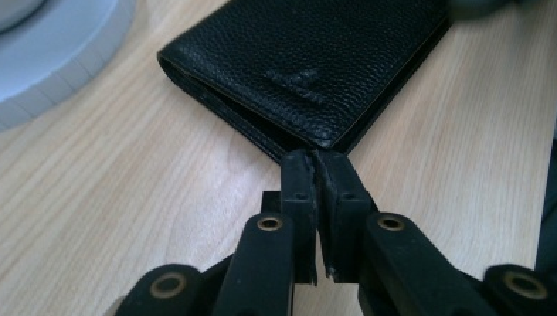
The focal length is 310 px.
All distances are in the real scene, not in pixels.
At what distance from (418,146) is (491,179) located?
0.116 feet

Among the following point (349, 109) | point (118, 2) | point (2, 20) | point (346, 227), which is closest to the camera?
point (346, 227)

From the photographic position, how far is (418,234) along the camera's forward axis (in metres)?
0.066

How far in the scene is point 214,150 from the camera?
138 mm

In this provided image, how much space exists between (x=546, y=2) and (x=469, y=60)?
7.9cm

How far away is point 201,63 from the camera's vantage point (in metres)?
0.115

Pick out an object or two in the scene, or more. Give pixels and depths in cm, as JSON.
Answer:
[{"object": "wallet", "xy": [313, 57], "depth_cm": 12.0}]

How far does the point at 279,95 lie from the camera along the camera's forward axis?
107 millimetres

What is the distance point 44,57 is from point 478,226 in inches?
8.03

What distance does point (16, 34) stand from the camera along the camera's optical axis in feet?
0.459

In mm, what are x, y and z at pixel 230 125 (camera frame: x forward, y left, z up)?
(140, 22, 15)

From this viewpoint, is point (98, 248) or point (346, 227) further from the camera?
point (98, 248)

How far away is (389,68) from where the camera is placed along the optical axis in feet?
0.412

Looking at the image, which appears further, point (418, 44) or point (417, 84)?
point (417, 84)

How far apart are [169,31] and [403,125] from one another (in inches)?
5.11

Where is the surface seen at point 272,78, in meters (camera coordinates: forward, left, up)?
(0.112, 0.002, 0.029)

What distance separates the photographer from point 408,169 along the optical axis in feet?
0.458

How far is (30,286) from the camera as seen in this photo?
4.41 inches
